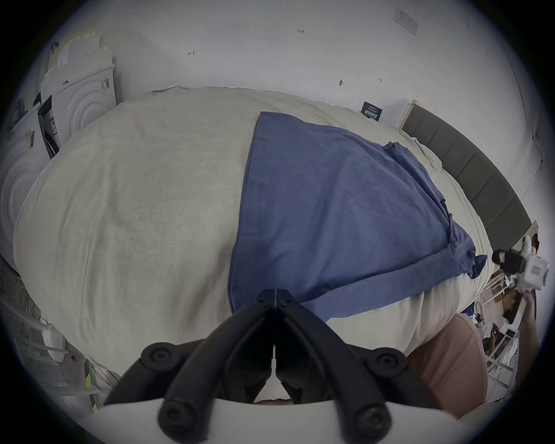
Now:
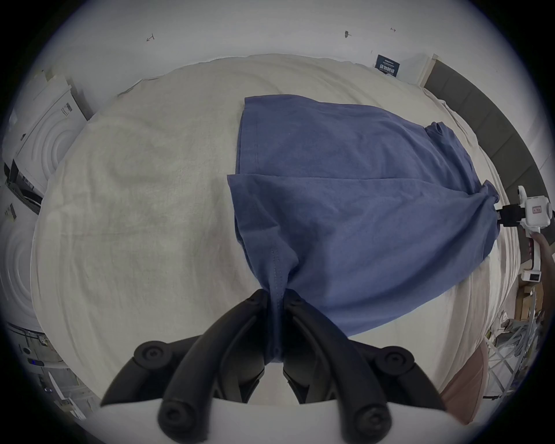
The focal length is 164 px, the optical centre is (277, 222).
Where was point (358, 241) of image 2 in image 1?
[315, 167]
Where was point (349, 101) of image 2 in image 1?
[326, 125]
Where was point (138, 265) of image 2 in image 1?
[182, 161]
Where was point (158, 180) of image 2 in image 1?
[204, 134]
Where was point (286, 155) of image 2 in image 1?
[281, 136]
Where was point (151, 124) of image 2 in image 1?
[195, 112]
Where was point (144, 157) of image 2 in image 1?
[192, 125]
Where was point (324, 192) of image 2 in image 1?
[298, 149]
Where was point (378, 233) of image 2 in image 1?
[328, 169]
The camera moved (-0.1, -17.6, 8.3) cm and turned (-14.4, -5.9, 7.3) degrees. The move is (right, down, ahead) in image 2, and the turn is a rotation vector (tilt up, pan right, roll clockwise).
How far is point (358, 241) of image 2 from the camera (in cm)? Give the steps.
In image 1: (315, 167)
Lens distortion: too large to triangulate
Depth by eye ≈ 13.4 cm
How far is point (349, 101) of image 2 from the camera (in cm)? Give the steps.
In image 1: (326, 125)
Lens distortion: too large to triangulate
Depth by eye ≈ 25.0 cm
